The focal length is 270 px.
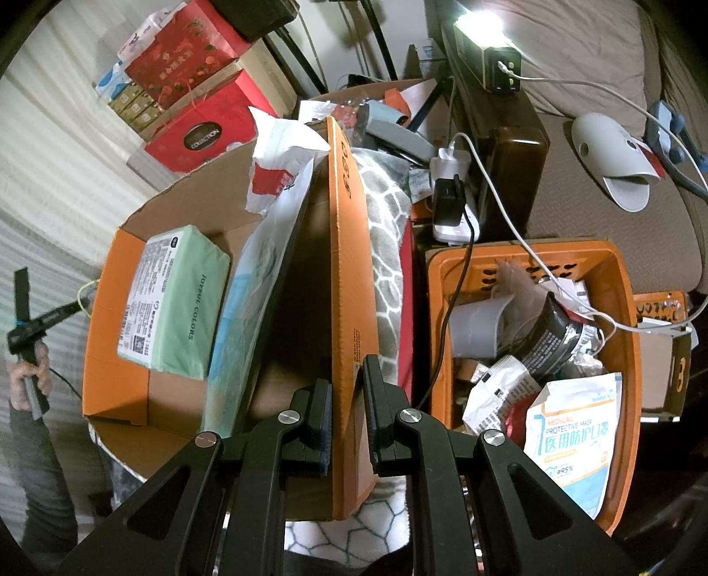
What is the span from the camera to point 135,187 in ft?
1.72

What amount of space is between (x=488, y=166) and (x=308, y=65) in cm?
66.4

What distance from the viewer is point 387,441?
0.07 m

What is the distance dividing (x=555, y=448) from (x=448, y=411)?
113 mm

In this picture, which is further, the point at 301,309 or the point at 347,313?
the point at 301,309

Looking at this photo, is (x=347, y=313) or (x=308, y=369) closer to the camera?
(x=347, y=313)

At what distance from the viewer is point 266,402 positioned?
0.20 metres

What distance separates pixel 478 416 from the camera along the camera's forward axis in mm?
212

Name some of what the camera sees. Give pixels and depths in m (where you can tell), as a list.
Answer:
- orange plastic basket (628, 336)
- green tissue pack (176, 301): 0.192 m
- sofa (575, 208)
- lamp (482, 22)
- blue-white plastic bag (261, 275): 0.145 m
- open cardboard box (110, 319)

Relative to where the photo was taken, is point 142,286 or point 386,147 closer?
point 142,286

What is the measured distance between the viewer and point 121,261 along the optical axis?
25.1 centimetres

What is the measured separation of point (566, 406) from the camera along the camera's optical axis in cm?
16.9

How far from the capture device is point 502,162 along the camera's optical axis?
0.866ft

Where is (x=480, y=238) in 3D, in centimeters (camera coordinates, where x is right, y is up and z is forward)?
(21.1, 8.9, 38.6)

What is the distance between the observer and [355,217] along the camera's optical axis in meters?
0.16

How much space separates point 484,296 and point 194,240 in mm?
313

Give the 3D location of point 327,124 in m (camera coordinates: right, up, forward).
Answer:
(-0.013, 0.118, 0.164)
